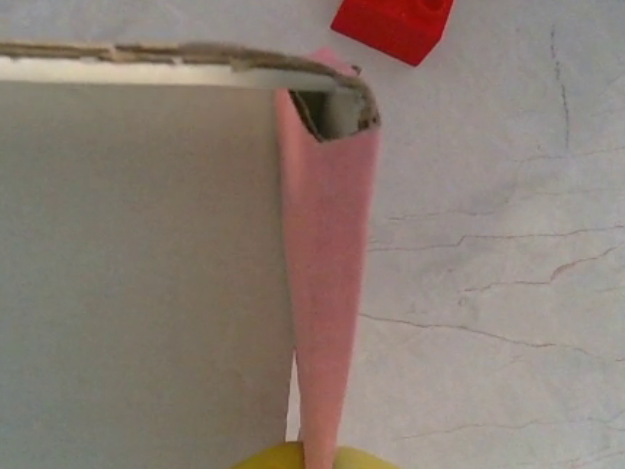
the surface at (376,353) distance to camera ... 17.4 cm
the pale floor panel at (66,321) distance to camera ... 15.4 cm
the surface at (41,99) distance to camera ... 15.6 cm
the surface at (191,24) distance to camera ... 17.8 cm
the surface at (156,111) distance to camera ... 15.7 cm
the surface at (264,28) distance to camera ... 18.3 cm
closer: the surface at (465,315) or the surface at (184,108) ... the surface at (184,108)
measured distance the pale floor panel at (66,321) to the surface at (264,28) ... 10.7 cm
